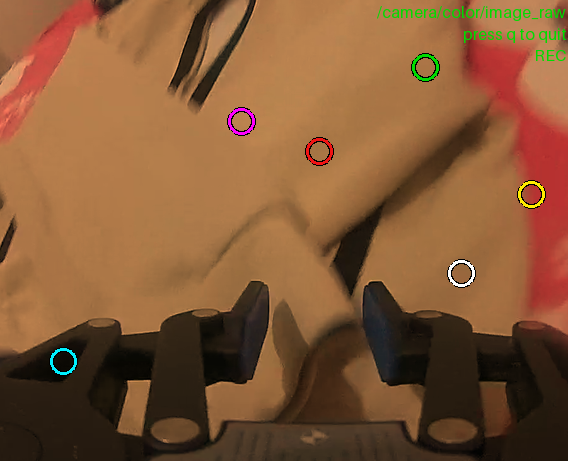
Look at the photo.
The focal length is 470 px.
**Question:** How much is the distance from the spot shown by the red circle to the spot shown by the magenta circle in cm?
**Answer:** 7.4 cm

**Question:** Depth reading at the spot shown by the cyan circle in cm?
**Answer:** 8.3 cm

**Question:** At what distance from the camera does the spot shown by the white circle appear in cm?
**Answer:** 18.2 cm

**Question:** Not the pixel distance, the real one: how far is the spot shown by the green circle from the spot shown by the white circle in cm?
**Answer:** 11.1 cm

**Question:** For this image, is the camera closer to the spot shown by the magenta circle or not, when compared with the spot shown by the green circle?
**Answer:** no

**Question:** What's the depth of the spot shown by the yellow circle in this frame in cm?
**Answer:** 20.3 cm

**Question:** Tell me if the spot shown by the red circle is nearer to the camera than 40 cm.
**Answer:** yes

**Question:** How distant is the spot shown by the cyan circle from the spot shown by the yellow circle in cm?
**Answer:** 20.5 cm

